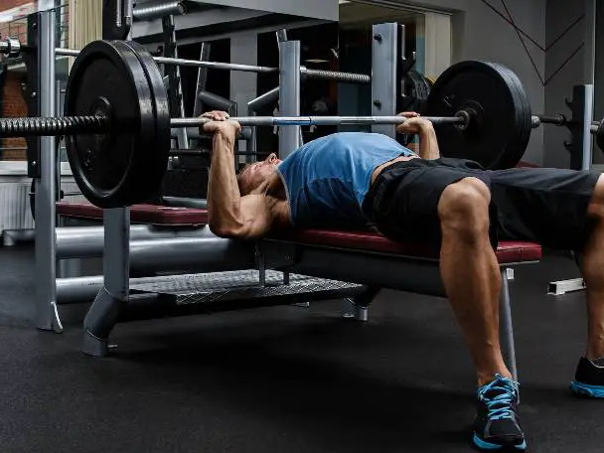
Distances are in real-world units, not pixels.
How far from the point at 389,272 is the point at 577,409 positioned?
532 mm

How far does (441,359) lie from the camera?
2.36 m

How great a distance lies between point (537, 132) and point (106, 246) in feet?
20.5

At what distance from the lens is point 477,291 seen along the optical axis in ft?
5.50

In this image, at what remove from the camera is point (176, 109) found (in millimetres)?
3681

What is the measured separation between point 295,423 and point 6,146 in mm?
4575

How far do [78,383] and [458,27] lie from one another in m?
5.95

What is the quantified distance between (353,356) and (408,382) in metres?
0.33

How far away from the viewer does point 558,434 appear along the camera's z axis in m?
1.68

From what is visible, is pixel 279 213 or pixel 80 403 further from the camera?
pixel 279 213

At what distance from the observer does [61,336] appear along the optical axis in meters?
2.67

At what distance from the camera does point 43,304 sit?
2770 mm

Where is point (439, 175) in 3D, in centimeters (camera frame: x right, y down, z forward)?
(31, -11, 181)

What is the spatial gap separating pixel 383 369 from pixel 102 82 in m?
1.05

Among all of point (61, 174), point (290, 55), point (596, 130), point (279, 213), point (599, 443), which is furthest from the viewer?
point (61, 174)

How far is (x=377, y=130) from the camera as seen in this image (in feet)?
10.0

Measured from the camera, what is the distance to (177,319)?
120 inches

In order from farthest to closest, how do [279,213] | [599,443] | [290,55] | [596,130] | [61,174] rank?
1. [61,174]
2. [596,130]
3. [290,55]
4. [279,213]
5. [599,443]

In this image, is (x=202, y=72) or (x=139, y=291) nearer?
(x=139, y=291)

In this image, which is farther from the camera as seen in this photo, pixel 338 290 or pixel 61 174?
pixel 61 174

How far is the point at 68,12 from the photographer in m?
5.64

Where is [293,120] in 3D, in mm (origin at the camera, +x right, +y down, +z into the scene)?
(-24, -304, 2353)

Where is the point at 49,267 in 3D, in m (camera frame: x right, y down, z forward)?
(-0.83, 0.14, 2.72)
